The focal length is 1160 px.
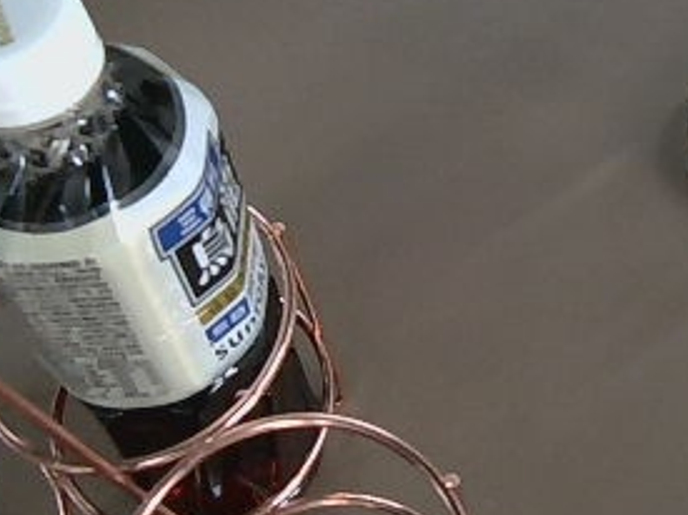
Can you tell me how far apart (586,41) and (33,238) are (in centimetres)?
28.8

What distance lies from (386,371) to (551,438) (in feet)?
0.207

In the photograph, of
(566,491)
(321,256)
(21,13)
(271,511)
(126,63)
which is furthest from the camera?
(321,256)

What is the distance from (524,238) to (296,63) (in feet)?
0.426

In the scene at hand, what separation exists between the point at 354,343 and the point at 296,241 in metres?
0.051

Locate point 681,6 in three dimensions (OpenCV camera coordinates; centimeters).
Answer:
(13.9, -10.4, 46.6)

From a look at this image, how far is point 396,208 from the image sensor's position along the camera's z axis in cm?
44.2

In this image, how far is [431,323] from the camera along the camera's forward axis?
41.4 centimetres

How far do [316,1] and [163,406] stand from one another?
0.256 meters

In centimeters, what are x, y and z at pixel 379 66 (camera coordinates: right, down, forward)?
(1.5, -7.9, 48.0)

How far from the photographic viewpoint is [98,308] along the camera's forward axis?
260mm

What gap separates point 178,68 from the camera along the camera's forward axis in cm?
49.8

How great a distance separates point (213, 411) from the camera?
306mm

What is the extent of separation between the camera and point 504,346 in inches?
15.92

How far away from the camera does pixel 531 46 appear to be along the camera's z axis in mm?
471

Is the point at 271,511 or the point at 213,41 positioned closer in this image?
the point at 271,511

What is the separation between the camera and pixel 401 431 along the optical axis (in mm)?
396

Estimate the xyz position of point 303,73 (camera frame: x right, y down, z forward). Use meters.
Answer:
(-0.016, -0.077, 0.484)

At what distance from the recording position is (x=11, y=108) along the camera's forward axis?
0.228m

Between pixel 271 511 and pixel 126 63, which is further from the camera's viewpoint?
pixel 271 511

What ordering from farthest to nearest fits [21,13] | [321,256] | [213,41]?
1. [213,41]
2. [321,256]
3. [21,13]
